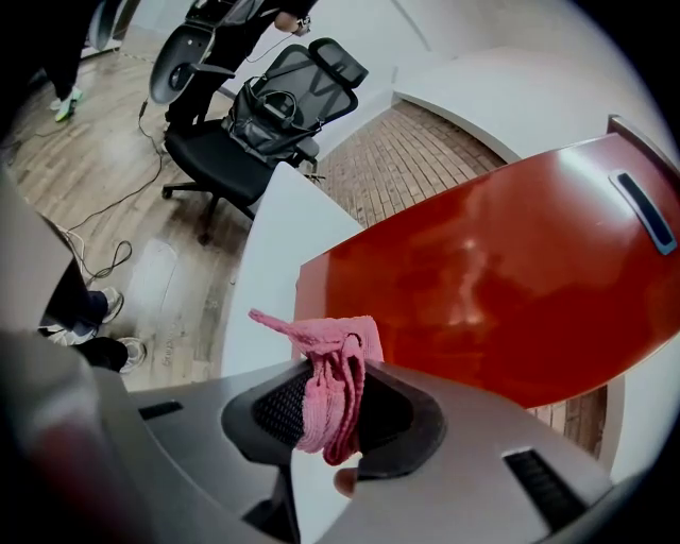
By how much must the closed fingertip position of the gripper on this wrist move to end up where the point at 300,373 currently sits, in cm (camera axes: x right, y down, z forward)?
(-1.3, 0.0, -2.6)

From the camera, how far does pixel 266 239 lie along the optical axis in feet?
0.811

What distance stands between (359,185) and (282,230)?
1.109 m

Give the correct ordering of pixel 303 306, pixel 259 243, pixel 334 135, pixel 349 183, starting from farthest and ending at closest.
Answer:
pixel 334 135 → pixel 349 183 → pixel 259 243 → pixel 303 306

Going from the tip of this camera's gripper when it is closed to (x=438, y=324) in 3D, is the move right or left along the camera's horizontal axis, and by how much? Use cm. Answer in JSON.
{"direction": "right", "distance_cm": 7.7}

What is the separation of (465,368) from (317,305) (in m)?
0.156

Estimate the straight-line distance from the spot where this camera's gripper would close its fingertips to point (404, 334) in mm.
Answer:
59

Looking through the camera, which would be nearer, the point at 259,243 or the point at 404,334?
the point at 404,334

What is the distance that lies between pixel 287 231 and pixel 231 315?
0.178 metres

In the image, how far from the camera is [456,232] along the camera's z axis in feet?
0.345

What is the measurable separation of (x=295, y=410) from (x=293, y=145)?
100.1 cm

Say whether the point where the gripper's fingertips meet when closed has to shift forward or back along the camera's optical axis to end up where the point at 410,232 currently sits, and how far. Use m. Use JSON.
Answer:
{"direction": "forward", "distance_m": 0.028}

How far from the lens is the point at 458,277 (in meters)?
0.096

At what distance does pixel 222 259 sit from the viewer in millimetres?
845

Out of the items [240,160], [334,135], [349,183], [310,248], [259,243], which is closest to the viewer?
[259,243]

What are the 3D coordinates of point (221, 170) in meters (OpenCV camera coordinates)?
(-0.486, -0.461, 0.523)

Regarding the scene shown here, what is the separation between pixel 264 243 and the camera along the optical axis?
9.53 inches

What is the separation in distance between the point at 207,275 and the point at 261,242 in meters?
0.785

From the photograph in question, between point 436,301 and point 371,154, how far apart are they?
1575 mm

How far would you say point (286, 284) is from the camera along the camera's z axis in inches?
9.96

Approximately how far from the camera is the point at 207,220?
0.783m

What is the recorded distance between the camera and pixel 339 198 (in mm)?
1277

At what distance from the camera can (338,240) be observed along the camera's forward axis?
41.5cm

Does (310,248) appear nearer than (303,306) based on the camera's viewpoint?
No

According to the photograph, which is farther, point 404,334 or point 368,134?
point 368,134

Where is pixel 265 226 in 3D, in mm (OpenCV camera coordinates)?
(-119, -87, 252)

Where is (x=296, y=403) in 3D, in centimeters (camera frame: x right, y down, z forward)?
(-2.2, 7.1, 7.7)
